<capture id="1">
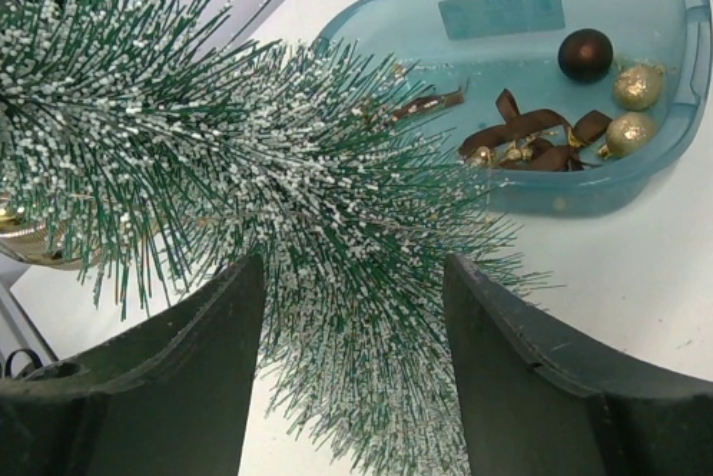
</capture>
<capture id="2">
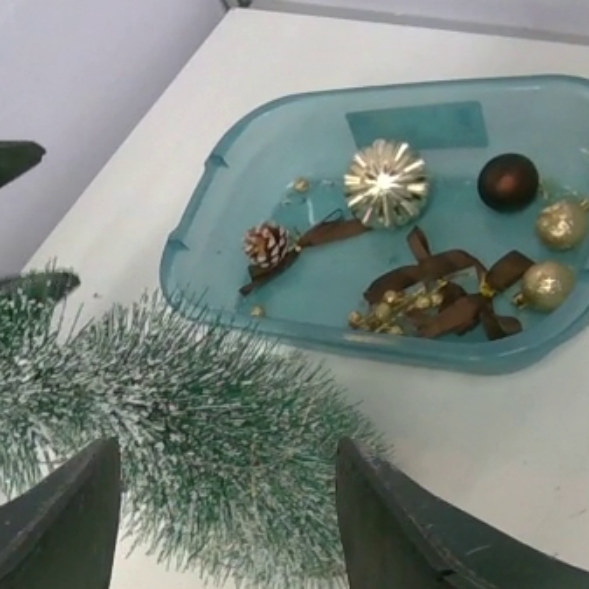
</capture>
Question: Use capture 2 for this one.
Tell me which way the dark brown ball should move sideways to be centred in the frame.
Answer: left

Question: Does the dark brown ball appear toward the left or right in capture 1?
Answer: right

